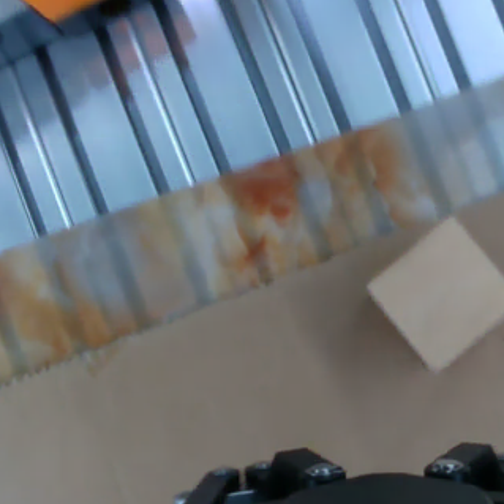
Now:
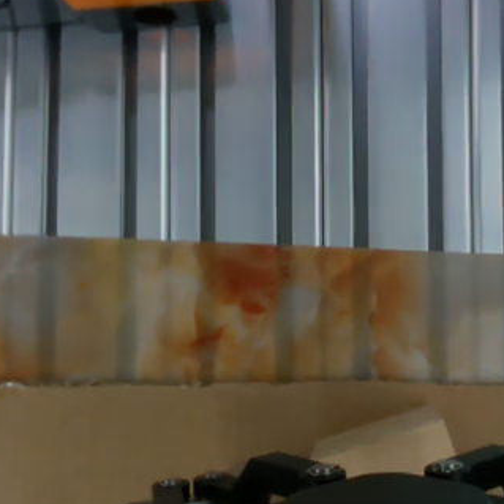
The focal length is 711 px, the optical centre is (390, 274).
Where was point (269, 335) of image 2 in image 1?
[302, 228]
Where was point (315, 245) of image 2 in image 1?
[309, 143]
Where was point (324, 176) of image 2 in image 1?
[295, 86]
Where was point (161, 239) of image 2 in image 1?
[189, 183]
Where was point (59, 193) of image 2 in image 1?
[97, 179]
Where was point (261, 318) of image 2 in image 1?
[290, 217]
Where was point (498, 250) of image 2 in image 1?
[455, 90]
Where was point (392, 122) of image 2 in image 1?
[332, 22]
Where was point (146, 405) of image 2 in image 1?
[229, 313]
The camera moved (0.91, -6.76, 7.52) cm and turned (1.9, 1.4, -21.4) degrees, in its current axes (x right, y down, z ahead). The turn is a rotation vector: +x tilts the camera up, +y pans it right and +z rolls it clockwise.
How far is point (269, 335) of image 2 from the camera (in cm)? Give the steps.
Same point in image 1: (302, 228)
Lens distortion: small
Without the rotation = (302, 228) rotated by (-1.9, -1.4, 21.4) degrees = (303, 219)
Disparity in y = 219 - 335 = -116 px
Pixels from centre = 219 - 274 = -55 px
Depth = (focal length × move down - pixels from centre × move ahead) / disparity = (711 × (-6.76) - (-55) × 7.52) / (-116) = (-4806.36 - (-413.6)) / (-116) = -4392.76 / (-116) = 37.9 cm
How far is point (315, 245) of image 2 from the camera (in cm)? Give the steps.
Same point in image 1: (309, 143)
Lens distortion: small
Without the rotation = (309, 143) rotated by (-1.9, -1.4, 21.4) degrees = (341, 143)
Disparity in y = 143 - 245 = -102 px
Pixels from centre = 143 - 274 = -131 px
Depth = (focal length × move down - pixels from centre × move ahead) / disparity = (711 × (-6.76) - (-131) × 7.52) / (-102) = (-4806.36 - (-985.12)) / (-102) = -3821.24 / (-102) = 37.5 cm
